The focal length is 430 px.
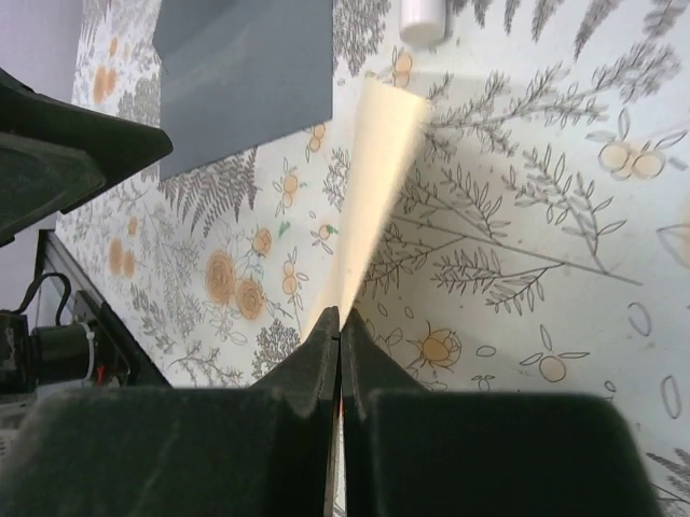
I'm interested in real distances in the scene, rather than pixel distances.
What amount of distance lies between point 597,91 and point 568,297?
0.238ft

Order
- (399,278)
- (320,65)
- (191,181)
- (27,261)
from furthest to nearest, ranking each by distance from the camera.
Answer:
1. (27,261)
2. (191,181)
3. (320,65)
4. (399,278)

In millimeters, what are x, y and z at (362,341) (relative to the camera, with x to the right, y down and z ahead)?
(5, 21, 111)

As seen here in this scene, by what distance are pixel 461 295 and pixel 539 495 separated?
154 mm

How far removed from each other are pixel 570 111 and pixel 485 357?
0.321ft

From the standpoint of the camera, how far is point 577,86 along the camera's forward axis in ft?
0.49

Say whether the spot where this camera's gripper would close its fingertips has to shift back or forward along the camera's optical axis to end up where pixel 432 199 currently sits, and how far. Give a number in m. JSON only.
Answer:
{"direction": "forward", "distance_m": 0.040}

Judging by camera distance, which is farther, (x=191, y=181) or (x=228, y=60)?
(x=191, y=181)

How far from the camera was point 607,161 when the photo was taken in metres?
0.14

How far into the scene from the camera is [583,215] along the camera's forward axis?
0.483 feet

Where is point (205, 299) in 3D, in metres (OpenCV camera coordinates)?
(-0.107, 0.028, 0.323)

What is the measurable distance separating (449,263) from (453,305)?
18 millimetres

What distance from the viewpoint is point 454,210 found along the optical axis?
18.2cm

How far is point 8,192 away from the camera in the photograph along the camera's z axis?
0.466ft

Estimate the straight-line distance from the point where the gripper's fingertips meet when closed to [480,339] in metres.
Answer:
0.06

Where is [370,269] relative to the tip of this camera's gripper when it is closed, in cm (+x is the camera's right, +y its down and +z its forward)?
(1.4, -1.6, 6.4)

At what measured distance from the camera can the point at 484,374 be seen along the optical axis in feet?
0.56

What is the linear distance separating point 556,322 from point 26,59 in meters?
0.73

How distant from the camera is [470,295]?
0.18 metres

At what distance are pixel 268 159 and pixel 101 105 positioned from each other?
1.166ft

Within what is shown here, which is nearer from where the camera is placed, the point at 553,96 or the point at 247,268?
the point at 553,96

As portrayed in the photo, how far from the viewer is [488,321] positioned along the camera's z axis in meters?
0.17

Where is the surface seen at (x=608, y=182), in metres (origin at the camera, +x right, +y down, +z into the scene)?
(0.089, -0.027, 0.142)

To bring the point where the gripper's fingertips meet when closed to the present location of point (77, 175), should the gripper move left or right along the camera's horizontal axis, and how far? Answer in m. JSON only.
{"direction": "left", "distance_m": 0.092}

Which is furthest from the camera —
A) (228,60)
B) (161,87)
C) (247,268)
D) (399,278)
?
(161,87)

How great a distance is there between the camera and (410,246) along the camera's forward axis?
197 millimetres
